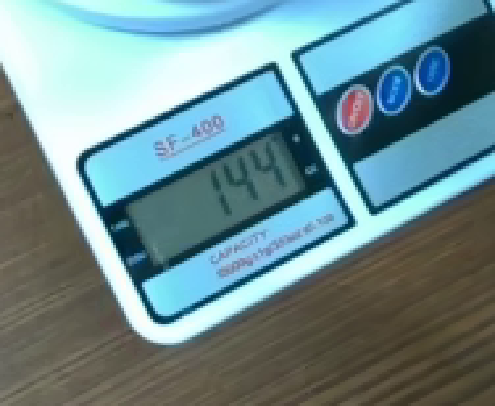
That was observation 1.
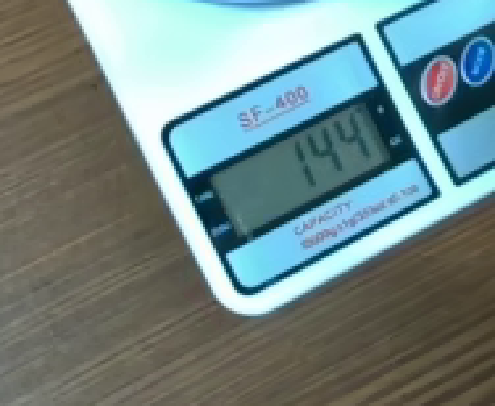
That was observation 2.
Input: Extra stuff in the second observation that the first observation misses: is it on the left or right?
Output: Left.
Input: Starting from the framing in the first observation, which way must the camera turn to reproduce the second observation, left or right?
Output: Left.
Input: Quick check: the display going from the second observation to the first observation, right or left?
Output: Left.
